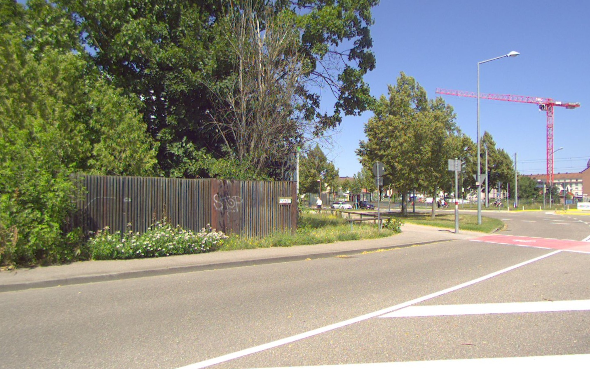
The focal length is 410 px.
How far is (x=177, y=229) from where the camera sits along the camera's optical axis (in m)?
11.4

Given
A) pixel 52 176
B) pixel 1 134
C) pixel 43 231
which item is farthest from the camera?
pixel 1 134

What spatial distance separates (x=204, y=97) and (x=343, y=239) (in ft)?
27.6

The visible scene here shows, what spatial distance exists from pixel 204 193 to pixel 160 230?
2.20 m

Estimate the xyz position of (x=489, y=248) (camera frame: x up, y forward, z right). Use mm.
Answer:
(-1846, 12518, 5809)

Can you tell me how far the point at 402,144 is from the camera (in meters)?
36.1

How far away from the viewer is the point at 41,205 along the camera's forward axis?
8.81 m

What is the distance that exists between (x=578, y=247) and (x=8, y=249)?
15.1 m

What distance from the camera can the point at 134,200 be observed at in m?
10.8

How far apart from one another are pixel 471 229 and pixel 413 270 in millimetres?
12889

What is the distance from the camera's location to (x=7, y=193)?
8625 mm

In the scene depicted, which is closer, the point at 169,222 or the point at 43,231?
the point at 43,231

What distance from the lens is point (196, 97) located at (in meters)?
15.7

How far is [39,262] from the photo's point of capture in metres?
8.65

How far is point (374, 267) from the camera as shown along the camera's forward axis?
9.16 m

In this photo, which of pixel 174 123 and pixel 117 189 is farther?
pixel 174 123

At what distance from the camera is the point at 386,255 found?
1120cm

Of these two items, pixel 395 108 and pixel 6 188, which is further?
pixel 395 108

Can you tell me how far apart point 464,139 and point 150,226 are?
2375 cm

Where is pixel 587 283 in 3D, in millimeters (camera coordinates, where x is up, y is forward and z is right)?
(-1652, 7311, 5043)

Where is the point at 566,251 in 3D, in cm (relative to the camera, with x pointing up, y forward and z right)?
(-181, 1189, 763)

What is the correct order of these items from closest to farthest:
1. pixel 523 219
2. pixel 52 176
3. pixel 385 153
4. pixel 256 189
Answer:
pixel 52 176
pixel 256 189
pixel 523 219
pixel 385 153

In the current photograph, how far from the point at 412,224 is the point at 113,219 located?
55.4 ft
